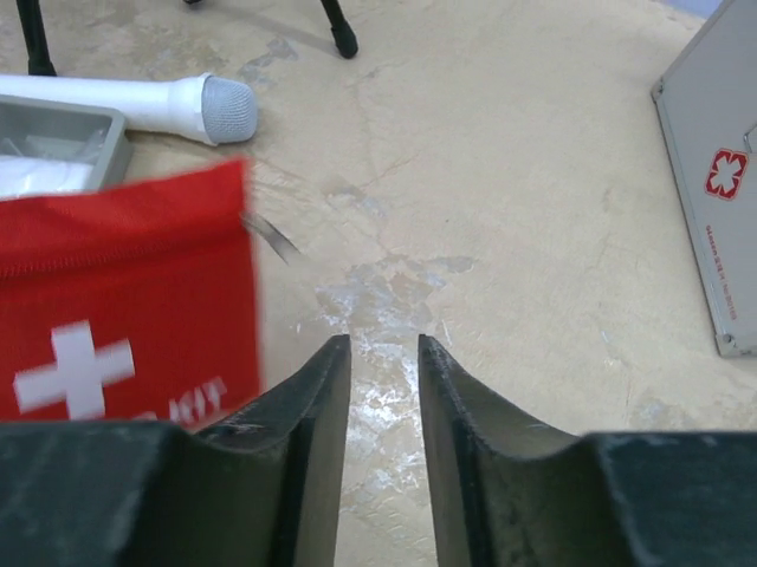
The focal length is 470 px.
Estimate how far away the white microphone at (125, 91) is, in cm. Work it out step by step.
Actual span ≈ 15.0 cm
Endpoints: (49, 76), (257, 119)
Apparent span = sqrt((257 - 49)^2 + (119 - 76)^2) = 212 px
Distance = focal length * actual span / apparent span = 470 * 15.0 / 212 = 33.3 cm
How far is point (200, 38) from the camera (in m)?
0.396
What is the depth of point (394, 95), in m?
0.392
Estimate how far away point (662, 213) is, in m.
0.372
